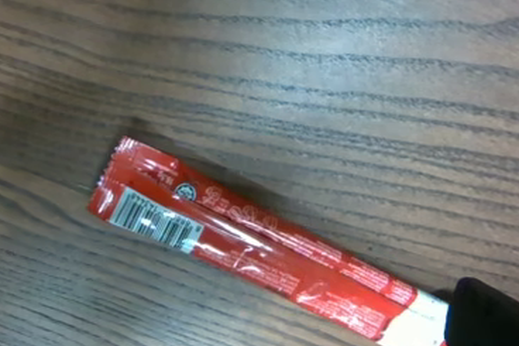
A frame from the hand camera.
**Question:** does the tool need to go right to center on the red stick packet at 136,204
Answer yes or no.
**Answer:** no

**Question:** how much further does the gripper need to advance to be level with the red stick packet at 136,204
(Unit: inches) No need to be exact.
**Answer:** 3

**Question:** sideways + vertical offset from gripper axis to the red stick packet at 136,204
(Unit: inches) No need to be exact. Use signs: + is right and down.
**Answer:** [-1, 1]

